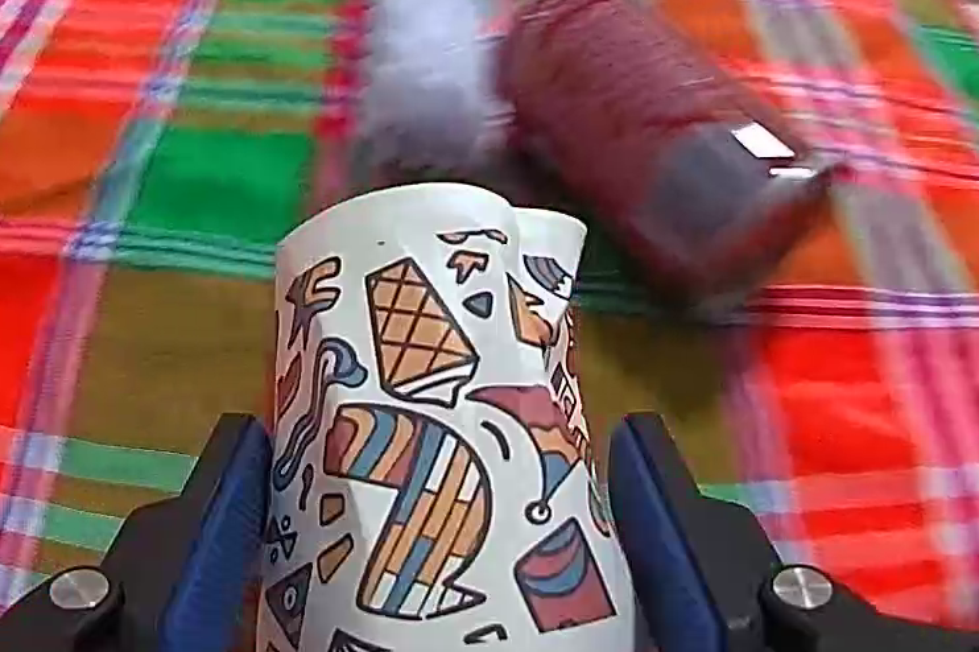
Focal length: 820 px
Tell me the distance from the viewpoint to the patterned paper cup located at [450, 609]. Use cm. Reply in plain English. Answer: From the viewpoint of this photo, the patterned paper cup located at [450, 609] is 8 centimetres away.
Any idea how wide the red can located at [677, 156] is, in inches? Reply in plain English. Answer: The real-world width of the red can located at [677, 156] is close to 2 inches.
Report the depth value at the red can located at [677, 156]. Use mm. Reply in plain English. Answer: The camera sees the red can located at [677, 156] at a depth of 176 millimetres.
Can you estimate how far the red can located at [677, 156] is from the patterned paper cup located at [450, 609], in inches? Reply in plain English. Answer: The estimated distance from the red can located at [677, 156] to the patterned paper cup located at [450, 609] is 5 inches.
